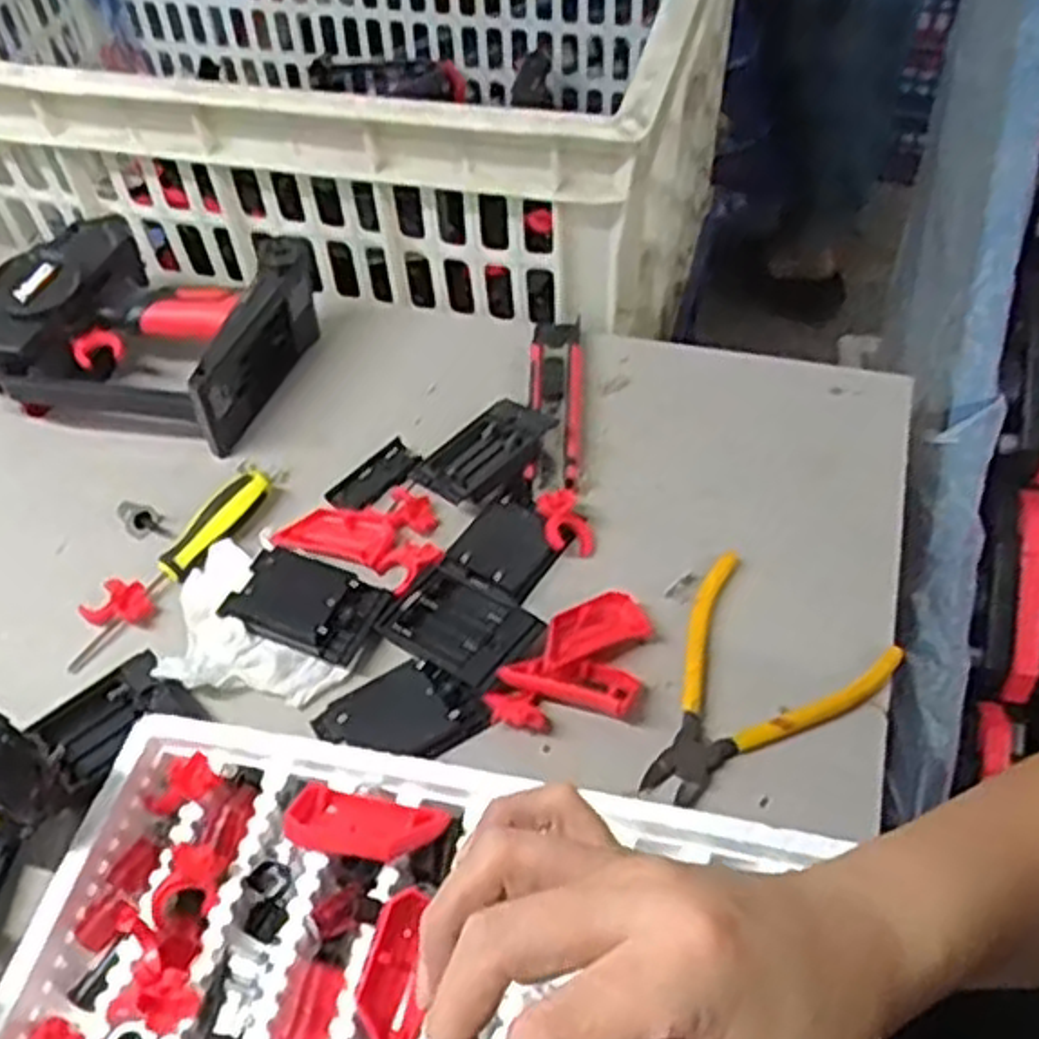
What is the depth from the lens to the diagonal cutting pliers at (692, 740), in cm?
52.2
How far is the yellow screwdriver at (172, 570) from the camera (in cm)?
58.8
